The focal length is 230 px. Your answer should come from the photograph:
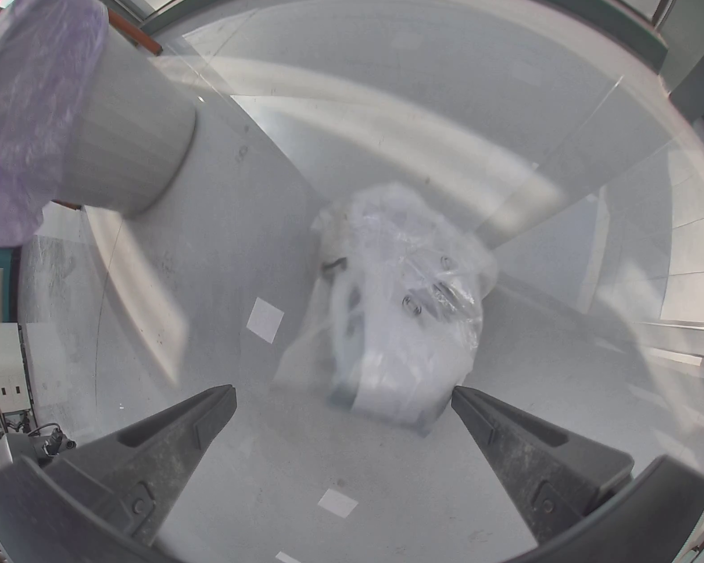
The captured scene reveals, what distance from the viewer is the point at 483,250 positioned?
0.148m

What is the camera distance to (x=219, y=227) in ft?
0.644

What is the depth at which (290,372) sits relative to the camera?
171mm

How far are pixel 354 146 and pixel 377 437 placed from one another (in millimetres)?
230

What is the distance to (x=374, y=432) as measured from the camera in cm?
15.4

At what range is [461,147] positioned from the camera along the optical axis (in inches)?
6.12

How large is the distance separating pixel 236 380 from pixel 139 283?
0.610ft

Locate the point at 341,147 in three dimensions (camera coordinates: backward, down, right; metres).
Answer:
(-0.176, -0.112, -0.008)

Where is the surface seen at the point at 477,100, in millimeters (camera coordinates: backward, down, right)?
(-154, -156, 110)

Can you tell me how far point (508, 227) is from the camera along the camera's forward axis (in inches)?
5.70

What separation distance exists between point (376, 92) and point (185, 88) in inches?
12.43

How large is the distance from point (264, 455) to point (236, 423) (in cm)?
4.0

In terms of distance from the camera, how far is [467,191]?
15.3 centimetres

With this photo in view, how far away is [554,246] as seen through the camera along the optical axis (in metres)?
0.135

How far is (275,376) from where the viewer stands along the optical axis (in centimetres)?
17.4

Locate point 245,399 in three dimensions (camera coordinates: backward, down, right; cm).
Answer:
(-17.9, 10.4, -9.4)

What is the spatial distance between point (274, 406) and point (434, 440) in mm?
129

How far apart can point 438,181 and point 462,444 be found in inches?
7.72
